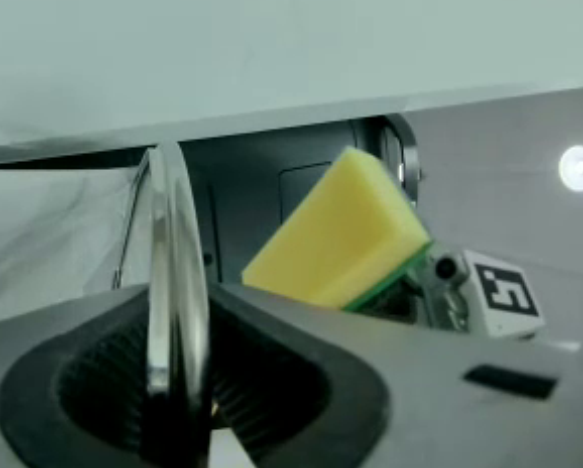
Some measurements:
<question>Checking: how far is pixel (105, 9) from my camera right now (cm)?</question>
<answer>Pixel (105, 9) is at a depth of 18 centimeters.</answer>
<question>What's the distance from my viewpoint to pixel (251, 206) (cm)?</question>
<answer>The camera is separated from pixel (251, 206) by 59 centimeters.</answer>
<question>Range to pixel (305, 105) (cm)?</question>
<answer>The camera sees pixel (305, 105) at a depth of 27 centimeters.</answer>
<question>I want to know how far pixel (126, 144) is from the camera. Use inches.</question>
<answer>From where the picture was taken, pixel (126, 144) is about 9 inches away.</answer>
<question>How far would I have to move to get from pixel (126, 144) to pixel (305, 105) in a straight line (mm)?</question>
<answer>In the real scene, pixel (126, 144) and pixel (305, 105) are separated by 167 millimeters, point to point.</answer>
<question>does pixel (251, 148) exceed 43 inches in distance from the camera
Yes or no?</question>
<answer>No.</answer>
